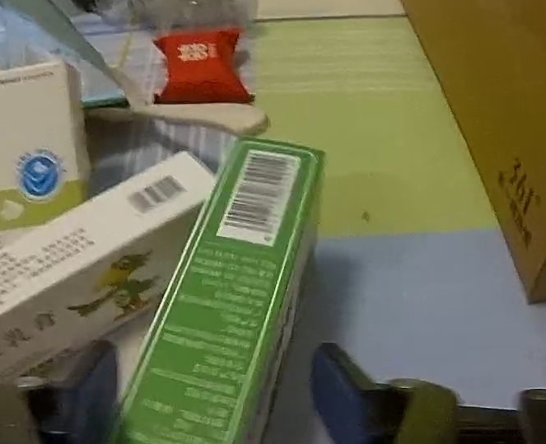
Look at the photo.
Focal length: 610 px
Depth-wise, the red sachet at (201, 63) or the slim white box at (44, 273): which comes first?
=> the slim white box
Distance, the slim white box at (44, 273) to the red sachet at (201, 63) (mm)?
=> around 149 millimeters
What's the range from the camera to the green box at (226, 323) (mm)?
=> around 132 millimeters
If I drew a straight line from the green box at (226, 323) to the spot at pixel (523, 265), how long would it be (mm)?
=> around 136 millimeters
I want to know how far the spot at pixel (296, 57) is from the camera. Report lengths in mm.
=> around 328 millimeters
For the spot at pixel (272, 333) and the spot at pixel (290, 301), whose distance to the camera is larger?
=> the spot at pixel (290, 301)
